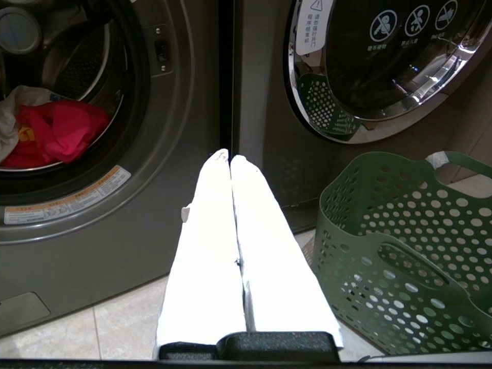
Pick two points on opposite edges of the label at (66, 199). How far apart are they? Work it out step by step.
Actual size ≈ 23.8 cm
Edges: (5, 223), (129, 176)
Size in the image = √((129 − 5)² + (223 − 176)²) = 133 px
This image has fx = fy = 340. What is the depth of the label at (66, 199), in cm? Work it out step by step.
Depth = focal length × actual size ÷ size in the image = 340 × 23.8 ÷ 133 = 60.8 cm
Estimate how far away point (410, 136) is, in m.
0.837
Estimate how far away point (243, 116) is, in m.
0.635
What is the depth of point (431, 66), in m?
0.689
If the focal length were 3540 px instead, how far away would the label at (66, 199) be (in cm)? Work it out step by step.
Depth = focal length × actual size ÷ size in the image = 3540 × 23.8 ÷ 133 = 633.5 cm
